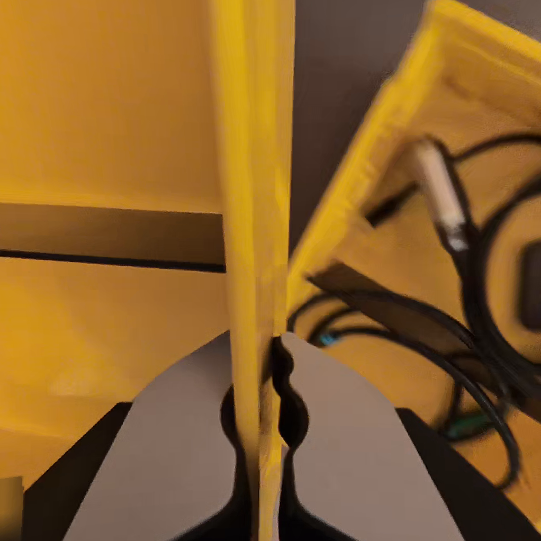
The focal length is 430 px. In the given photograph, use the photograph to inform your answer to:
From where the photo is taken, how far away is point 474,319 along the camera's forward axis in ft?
0.763

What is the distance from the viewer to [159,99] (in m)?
0.173

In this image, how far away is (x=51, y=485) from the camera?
7.0 centimetres

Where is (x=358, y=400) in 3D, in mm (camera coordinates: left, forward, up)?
(-20, 93, -31)

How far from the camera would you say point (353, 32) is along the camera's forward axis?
0.317 metres

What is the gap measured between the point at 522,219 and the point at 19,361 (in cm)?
31.9

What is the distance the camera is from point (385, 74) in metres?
0.313

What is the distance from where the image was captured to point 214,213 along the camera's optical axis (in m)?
0.177

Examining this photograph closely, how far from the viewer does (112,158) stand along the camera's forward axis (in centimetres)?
18.2

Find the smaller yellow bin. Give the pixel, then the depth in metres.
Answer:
(476, 37), 0.212 metres

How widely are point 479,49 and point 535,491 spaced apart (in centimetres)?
24.8

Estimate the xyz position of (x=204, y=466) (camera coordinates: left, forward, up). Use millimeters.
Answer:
(13, 74, -37)

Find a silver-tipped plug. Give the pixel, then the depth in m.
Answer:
(440,191), 0.215 m

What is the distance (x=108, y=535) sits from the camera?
0.060 m
